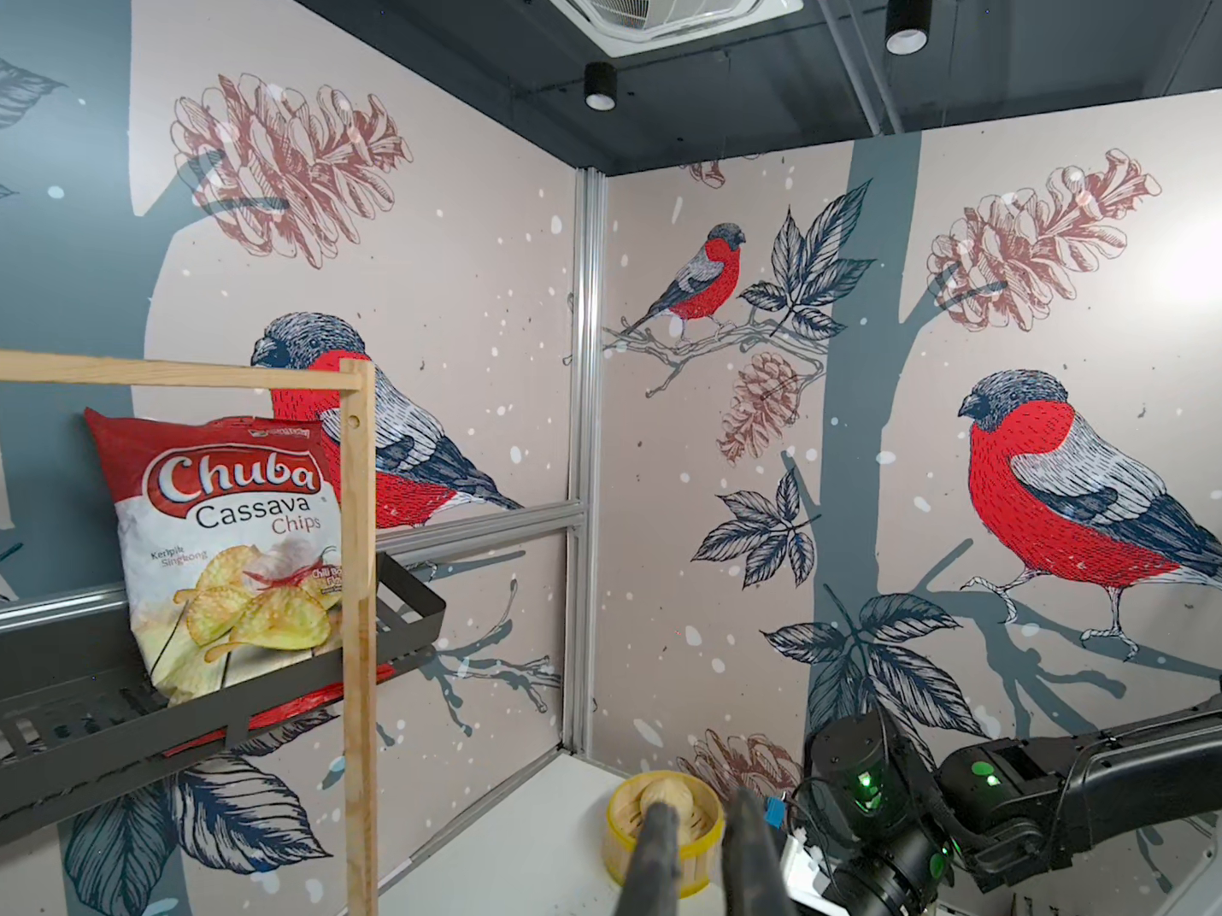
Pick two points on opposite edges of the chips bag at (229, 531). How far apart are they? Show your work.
Real span ≈ 22.0 cm
Edges: (206, 425), (260, 673)
Span in pixels = √((260 − 206)² + (673 − 425)²) = 254 px
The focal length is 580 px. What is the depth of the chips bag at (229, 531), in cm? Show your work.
Distance = focal length × real span ÷ span in pixels = 580 × 22.0 ÷ 254 = 50.2 cm
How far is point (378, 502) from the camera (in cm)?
71.9
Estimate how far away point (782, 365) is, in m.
0.846
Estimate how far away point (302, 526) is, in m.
0.538
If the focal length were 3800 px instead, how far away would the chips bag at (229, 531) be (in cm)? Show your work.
Distance = focal length × real span ÷ span in pixels = 3800 × 22.0 ÷ 254 = 329.1 cm
